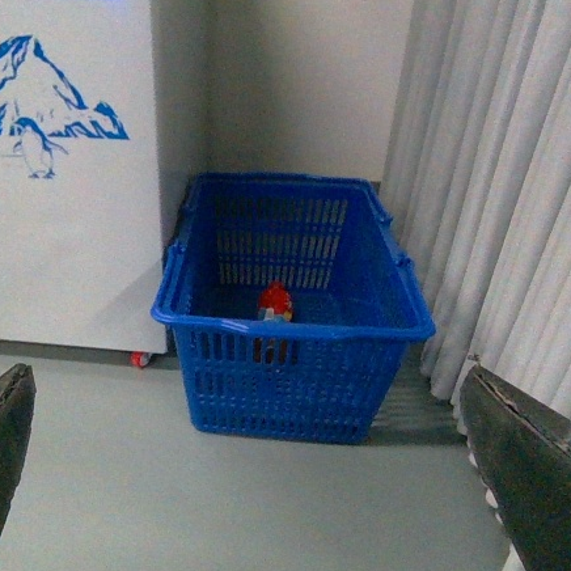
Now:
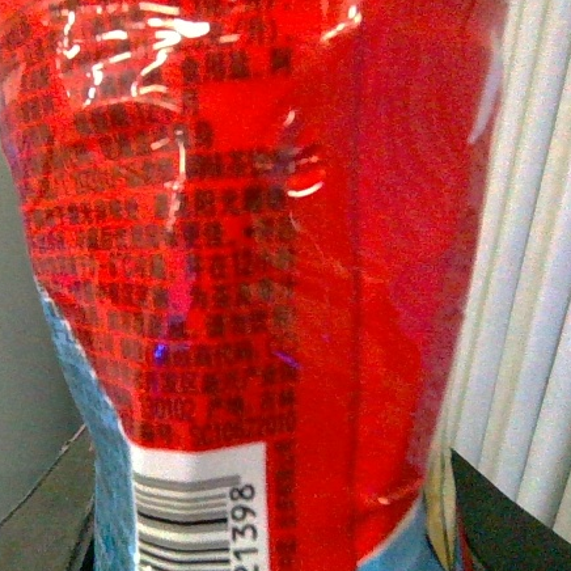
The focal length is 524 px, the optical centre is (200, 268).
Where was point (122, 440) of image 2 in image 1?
moved
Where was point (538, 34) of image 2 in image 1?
out of view
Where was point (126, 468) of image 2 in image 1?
moved
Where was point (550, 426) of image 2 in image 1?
out of view
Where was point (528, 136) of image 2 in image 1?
out of view
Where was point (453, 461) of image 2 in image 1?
on the gripper
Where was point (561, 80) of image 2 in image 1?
out of view
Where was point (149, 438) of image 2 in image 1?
moved
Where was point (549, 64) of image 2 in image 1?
out of view
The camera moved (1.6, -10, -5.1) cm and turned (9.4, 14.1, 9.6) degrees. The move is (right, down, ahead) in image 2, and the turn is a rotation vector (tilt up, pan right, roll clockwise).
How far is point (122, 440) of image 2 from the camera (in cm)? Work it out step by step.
In image 1: it moved, so can't triangulate
Depth ≈ 6.2 cm
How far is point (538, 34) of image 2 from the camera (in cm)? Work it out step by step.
In image 1: out of view, so can't triangulate
Depth ≈ 40.1 cm
